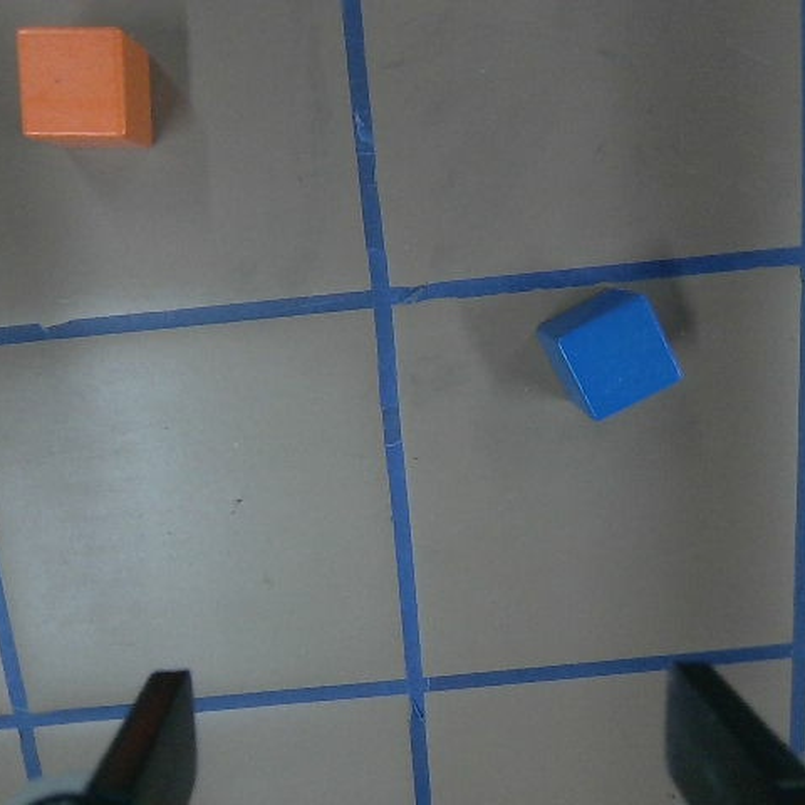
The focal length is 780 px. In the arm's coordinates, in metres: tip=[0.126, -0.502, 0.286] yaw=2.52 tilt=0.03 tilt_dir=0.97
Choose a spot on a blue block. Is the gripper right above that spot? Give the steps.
Blue block: pixel (611, 356)
Spot straight below the gripper: (389, 432)
Gap right in the picture ≈ 0.109 m
Gap up in the picture ≈ 0.045 m
Picture right, in the arm's axes = (cos(yaw), sin(yaw)) = (cos(2.52), sin(2.52)) = (-0.813, 0.582)
Picture up, in the arm's axes = (-sin(yaw), cos(yaw)) = (-0.582, -0.813)
Move = gap right · picture right + gap up · picture up = 0.109 · (-0.813, 0.582) + 0.045 · (-0.582, -0.813) = (-0.115, 0.027) m
Target = tip + move = (0.126, -0.502) + (-0.115, 0.027) = (0.011, -0.475) m
Length of the move = √((-0.115)² + 0.027²) = 0.118 m
Lined up (within 0.02 m)? 0.118 ≥ 0.02, so no
